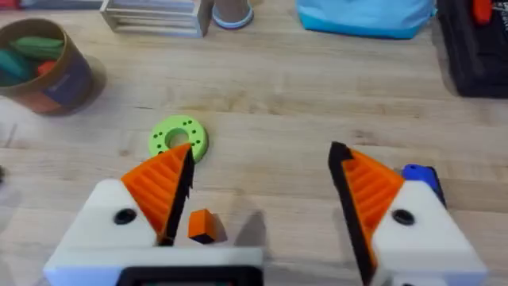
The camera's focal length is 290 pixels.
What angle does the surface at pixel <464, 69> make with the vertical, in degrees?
Approx. 2°.

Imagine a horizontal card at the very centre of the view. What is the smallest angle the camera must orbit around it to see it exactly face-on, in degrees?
Approx. 24°.

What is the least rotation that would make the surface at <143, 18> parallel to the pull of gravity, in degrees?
Approx. 19°.

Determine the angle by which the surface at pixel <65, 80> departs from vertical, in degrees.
Approx. 6°.

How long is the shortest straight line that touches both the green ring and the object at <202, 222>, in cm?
Approx. 7.8 centimetres.

